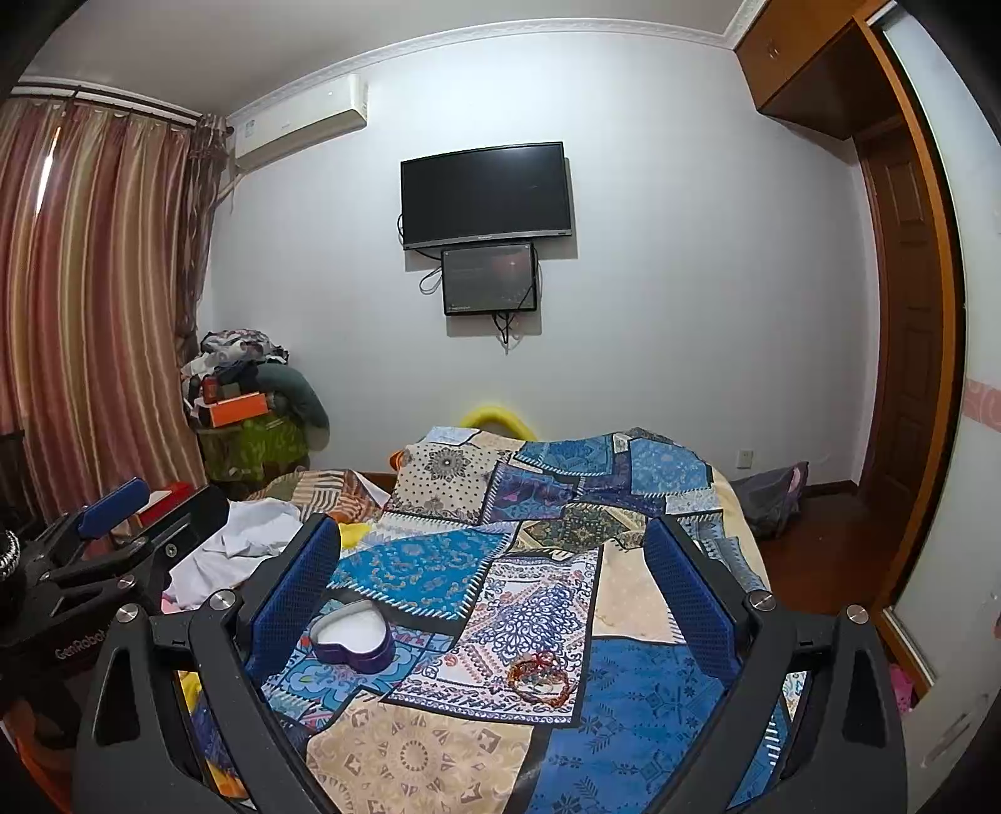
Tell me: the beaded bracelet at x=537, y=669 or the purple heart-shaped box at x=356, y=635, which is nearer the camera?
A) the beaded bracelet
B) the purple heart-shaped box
A
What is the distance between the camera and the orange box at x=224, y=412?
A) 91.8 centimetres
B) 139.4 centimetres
B
